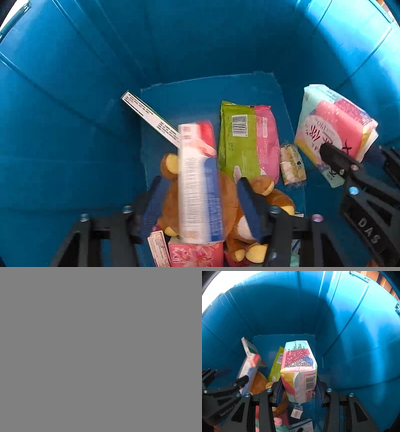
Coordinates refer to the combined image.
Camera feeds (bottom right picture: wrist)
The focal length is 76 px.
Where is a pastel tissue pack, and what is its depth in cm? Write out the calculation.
Pixel: (300, 370)
Edges: (280, 371), (316, 372)
Span in pixels = sqrt((316 - 280)**2 + (372 - 371)**2) = 36 px
Real span ~ 4.1 cm
Distance from the camera = focal length * real span / span in pixels = 76 * 4.1 / 36 = 8.7 cm
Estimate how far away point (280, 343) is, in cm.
31.7
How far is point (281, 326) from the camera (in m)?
0.288
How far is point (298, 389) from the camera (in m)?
0.091
